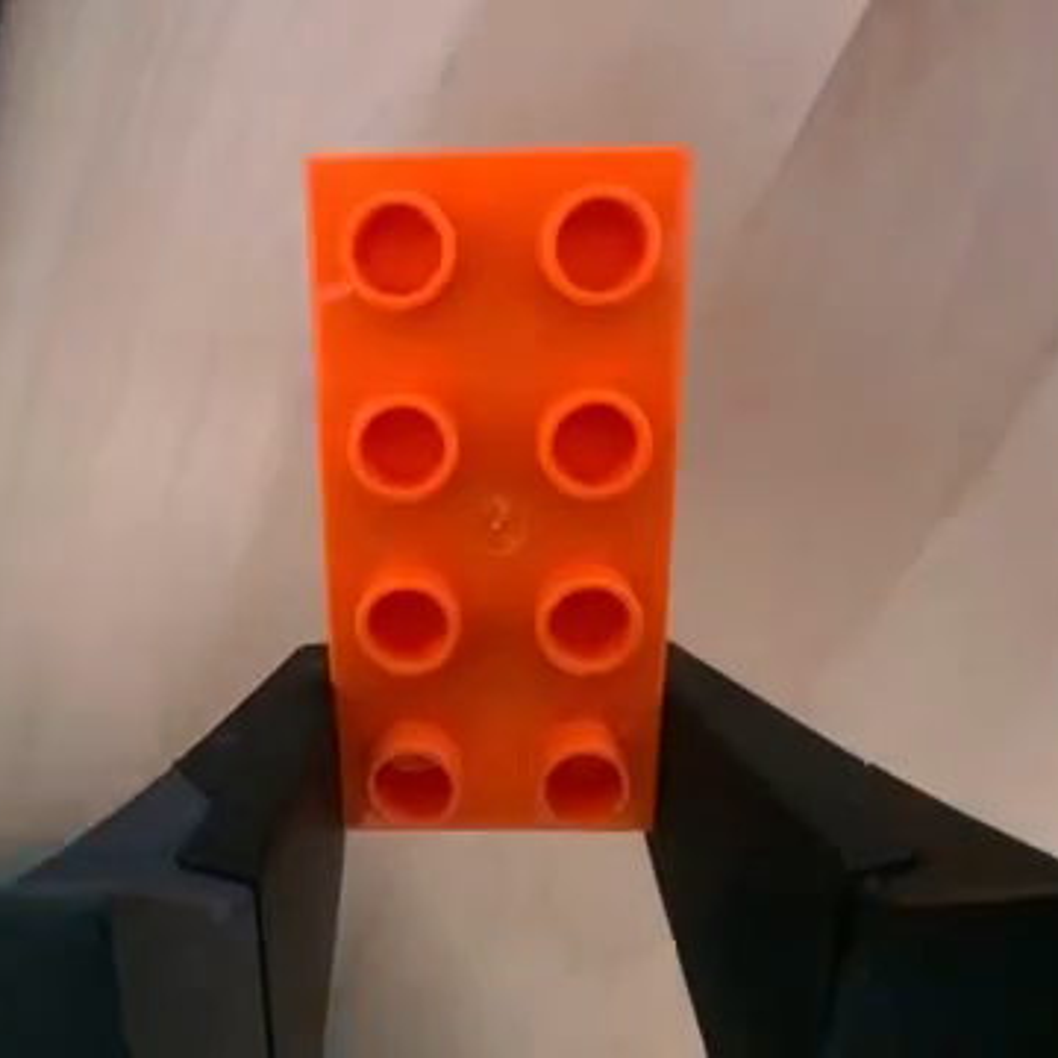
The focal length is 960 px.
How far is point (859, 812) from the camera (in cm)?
6.7
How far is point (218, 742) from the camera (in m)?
0.080
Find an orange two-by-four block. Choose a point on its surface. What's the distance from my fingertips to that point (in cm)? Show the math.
Where the fingertips would meet: at (489, 705), depth ≈ 11.0 cm
Orange two-by-four block: at (495, 260), depth ≈ 7.3 cm
Ahead = object depth − fingertip depth = 7.3 − 11.0 = -3.7 cm
Right of the fingertips ≈ -0.3 cm
Down from the fingertips ≈ -4.0 cm
Distance = √(ahead² + right² + down²) = √((-3.7)² + (-0.3)² + (-4.0)²) = 5.5 cm
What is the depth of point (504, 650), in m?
0.081
